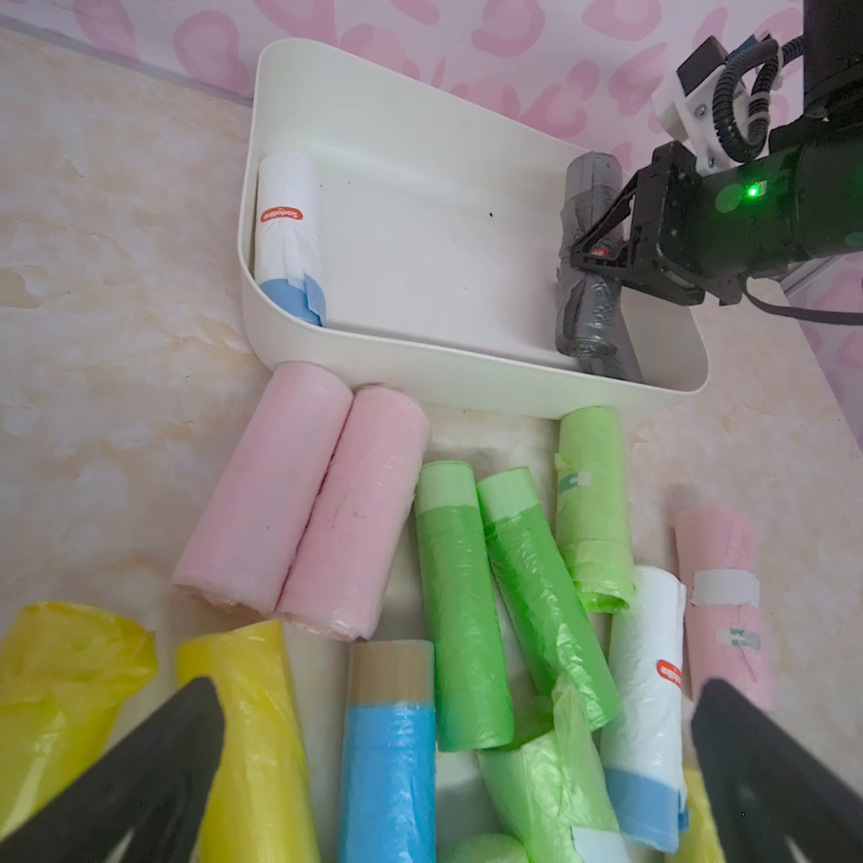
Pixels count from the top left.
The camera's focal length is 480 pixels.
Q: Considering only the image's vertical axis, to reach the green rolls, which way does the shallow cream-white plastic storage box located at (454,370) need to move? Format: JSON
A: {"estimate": "down"}
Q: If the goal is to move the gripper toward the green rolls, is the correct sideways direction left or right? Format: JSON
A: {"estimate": "right"}
